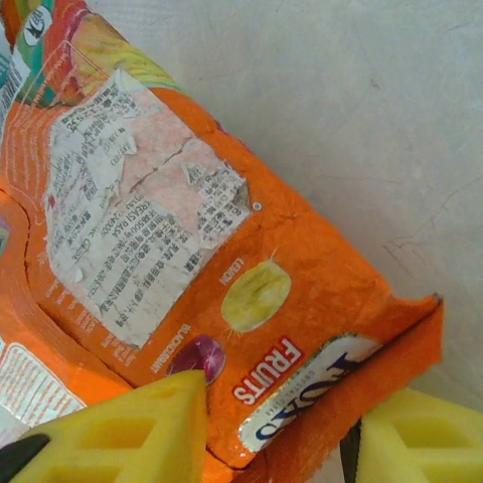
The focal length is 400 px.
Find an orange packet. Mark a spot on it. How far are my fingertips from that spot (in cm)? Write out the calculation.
Where the fingertips would meet: pixel (273, 391), depth ~ 9.3 cm
Orange packet: pixel (176, 259), depth ~ 8.0 cm
Forward = object depth - fingertip depth = 8.0 - 9.3 = -1.3 cm
Right of the fingertips ~ -2.0 cm
Down from the fingertips ~ -3.2 cm
Distance = sqrt(forward**2 + right**2 + down**2) = sqrt((-1.3)**2 + (-2.0)**2 + (-3.2)**2) = 4.0 cm
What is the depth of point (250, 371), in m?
0.079
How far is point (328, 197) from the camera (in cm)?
10.7
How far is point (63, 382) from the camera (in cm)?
9.8
